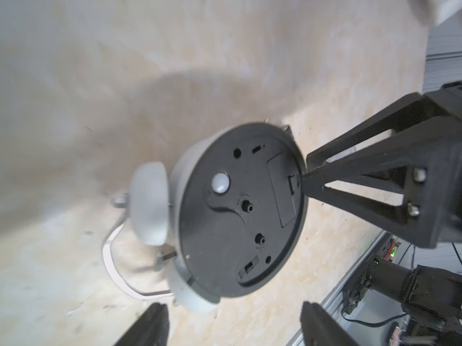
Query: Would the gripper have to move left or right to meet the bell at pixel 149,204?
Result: left
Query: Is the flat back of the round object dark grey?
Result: Yes, it is dark grey.
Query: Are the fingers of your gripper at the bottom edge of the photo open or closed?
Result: They are open.
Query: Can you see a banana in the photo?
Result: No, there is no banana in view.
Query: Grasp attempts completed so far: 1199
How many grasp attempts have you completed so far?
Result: I have completed 1199 grasp attempts so far.
